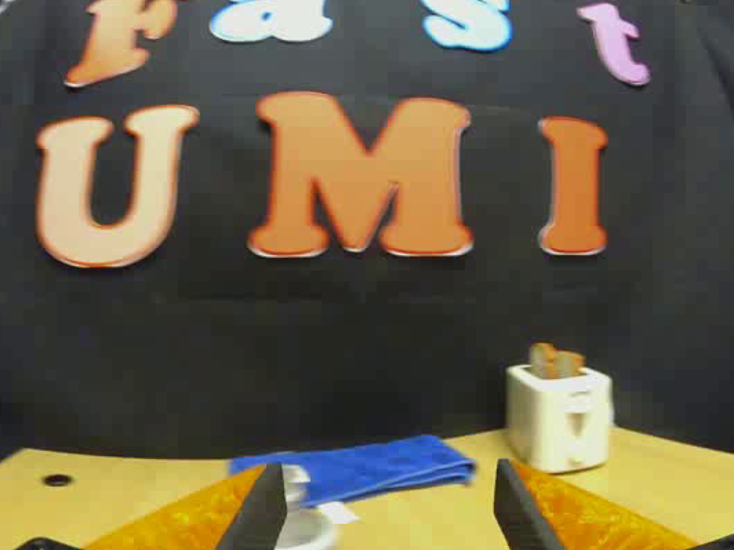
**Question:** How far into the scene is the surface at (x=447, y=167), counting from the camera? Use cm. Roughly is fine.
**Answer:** 67

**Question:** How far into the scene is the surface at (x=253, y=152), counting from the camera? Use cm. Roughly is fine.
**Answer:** 64

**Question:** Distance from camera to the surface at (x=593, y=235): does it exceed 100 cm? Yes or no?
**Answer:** No.

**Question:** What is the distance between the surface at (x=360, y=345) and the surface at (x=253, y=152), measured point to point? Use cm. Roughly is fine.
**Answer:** 38

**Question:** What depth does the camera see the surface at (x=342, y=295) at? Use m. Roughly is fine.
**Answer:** 0.65

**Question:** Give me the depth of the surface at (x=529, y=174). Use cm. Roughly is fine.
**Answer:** 69

